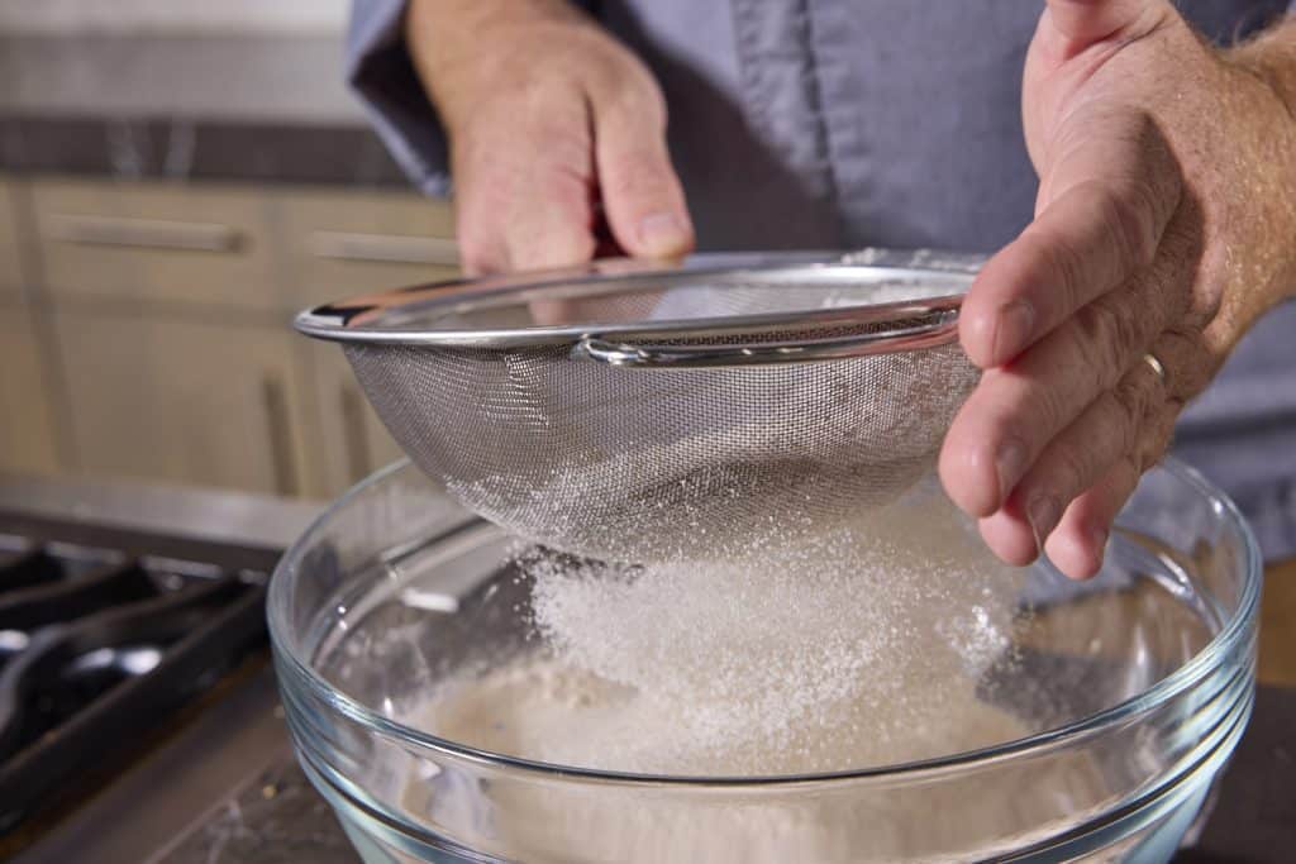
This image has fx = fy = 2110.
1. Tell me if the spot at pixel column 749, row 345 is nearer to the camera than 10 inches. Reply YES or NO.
NO
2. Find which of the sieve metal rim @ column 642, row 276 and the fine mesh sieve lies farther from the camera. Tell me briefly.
It would be the sieve metal rim.
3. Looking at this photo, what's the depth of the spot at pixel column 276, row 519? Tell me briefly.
That's 35.2 inches.
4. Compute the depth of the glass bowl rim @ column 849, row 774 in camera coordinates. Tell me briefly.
19.5 inches from the camera.
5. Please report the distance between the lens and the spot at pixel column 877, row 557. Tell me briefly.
That's 24.6 inches.
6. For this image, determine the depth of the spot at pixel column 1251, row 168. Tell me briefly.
It's roughly 23.4 inches from the lens.
